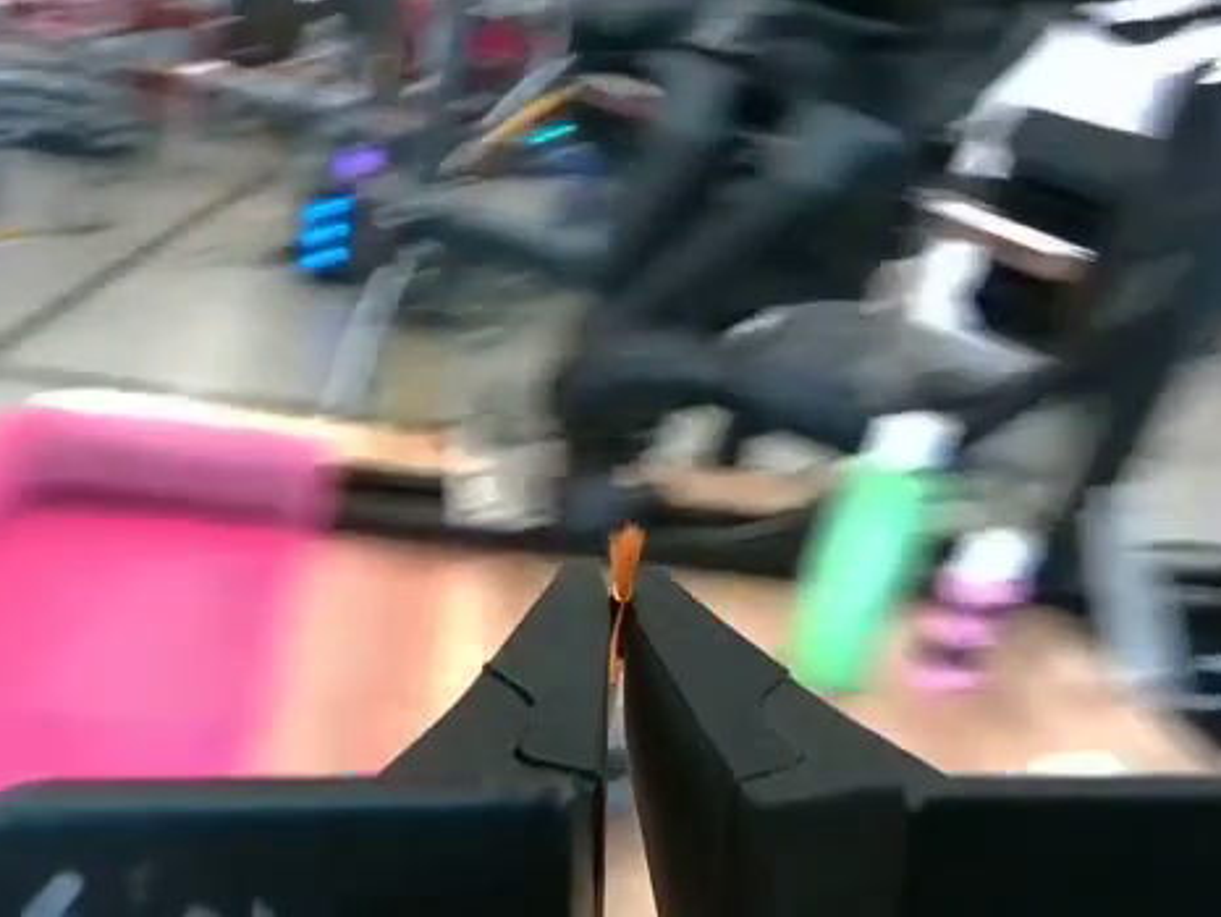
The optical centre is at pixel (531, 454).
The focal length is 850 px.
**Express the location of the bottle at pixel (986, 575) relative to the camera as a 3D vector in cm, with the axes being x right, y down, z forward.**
(26.4, 7.1, 49.0)

